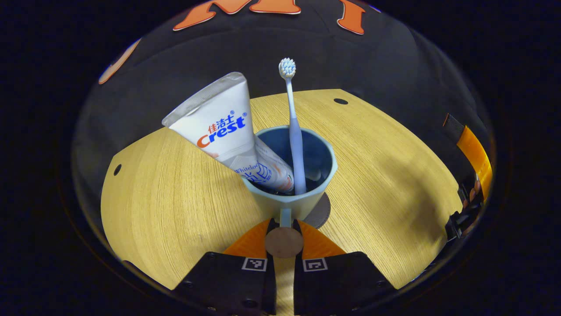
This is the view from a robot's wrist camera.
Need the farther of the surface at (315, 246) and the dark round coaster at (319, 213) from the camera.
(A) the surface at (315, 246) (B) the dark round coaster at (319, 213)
B

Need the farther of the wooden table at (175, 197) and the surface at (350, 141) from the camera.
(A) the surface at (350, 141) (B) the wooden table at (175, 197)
A

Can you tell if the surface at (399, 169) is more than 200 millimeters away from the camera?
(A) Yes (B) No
A

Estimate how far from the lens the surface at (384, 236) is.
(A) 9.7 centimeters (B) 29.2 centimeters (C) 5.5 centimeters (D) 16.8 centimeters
D

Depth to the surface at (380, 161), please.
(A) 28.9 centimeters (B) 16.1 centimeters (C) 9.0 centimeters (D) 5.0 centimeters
A

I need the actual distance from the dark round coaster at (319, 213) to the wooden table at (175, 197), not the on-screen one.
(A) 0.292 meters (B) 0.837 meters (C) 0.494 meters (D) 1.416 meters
A

